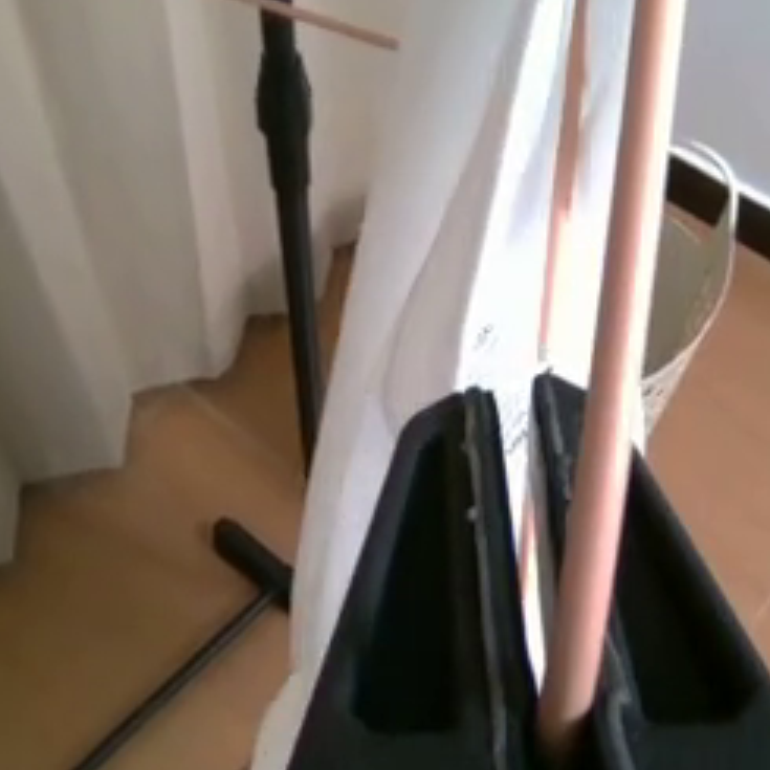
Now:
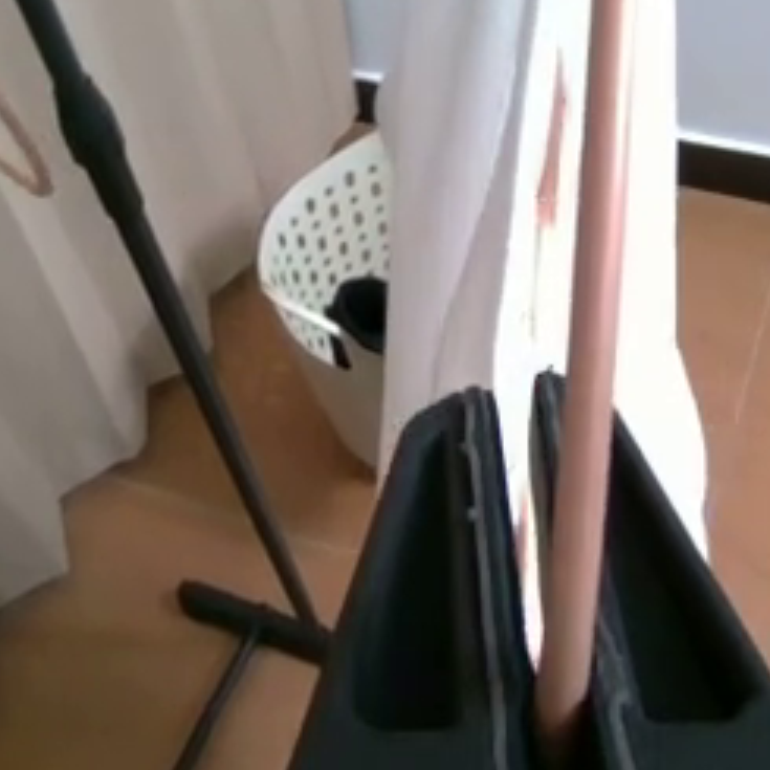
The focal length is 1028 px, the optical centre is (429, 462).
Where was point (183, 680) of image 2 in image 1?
[199, 608]
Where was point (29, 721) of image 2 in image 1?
[40, 597]
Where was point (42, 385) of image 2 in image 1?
[159, 289]
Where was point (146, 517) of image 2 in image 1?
[212, 442]
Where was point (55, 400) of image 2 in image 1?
[165, 307]
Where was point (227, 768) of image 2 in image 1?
[205, 710]
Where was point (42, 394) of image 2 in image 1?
[156, 298]
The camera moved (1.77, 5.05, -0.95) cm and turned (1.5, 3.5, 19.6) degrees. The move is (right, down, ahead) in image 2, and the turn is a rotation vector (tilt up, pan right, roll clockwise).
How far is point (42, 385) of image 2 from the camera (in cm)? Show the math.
In image 1: (159, 289)
Lens distortion: small
With the camera's turn undone = (159, 289) rotated by (-1.5, -3.5, -19.6) degrees = (54, 426)
Parallax in y = 426 - 385 = 41 px
Pixels from centre = 426 - 462 = -36 px
Depth = (focal length * move down - pixels from centre * move ahead) / parallax = (1028 * 5.05 - (-36) * (-0.95)) / 41 = (5191.4 - 34.2) / 41 = 5157.2 / 41 = 125.8 cm
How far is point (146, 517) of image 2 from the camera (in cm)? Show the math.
In image 1: (212, 442)
Lens distortion: small
With the camera's turn undone = (212, 442) rotated by (-1.5, -3.5, -19.6) degrees = (157, 554)
Parallax in y = 554 - 517 = 37 px
Pixels from centre = 554 - 462 = 92 px
Depth = (focal length * move down - pixels from centre * move ahead) / parallax = (1028 * 5.05 - 92 * (-0.95)) / 37 = (5191.4 - (-87.4)) / 37 = 5278.8 / 37 = 142.7 cm
